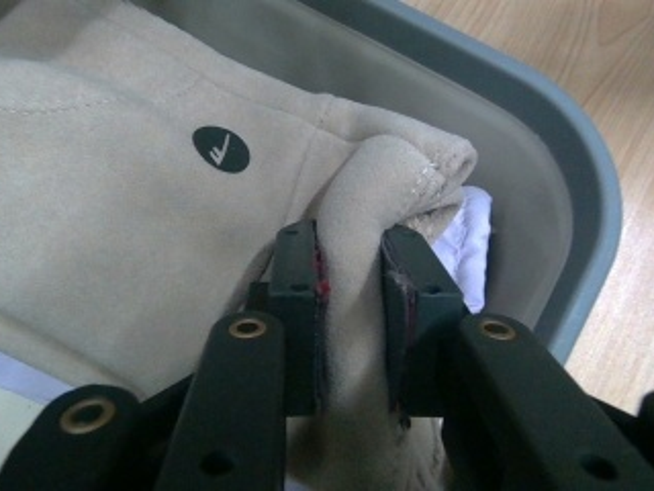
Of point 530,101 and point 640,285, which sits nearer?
point 530,101

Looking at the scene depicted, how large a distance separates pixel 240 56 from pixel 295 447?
0.141 metres

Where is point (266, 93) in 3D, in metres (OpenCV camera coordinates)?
(-0.022, -0.054, 0.156)

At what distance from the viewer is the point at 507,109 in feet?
0.384

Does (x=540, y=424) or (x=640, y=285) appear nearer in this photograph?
(x=540, y=424)

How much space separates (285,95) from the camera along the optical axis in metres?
0.154

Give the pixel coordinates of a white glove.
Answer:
(477,217)

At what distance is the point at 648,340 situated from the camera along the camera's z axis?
180mm

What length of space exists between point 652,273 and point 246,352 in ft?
0.630

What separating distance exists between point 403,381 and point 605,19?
24.2cm

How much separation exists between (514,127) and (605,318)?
0.107 meters

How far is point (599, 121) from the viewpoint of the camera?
0.212 m

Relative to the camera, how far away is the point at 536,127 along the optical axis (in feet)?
0.375

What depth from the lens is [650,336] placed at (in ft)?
0.593

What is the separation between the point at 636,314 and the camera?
0.183 metres

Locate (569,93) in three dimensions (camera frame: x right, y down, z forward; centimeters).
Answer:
(11.5, -7.3, 21.7)

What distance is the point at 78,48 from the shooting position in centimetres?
16.3

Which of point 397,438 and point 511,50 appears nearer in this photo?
point 397,438
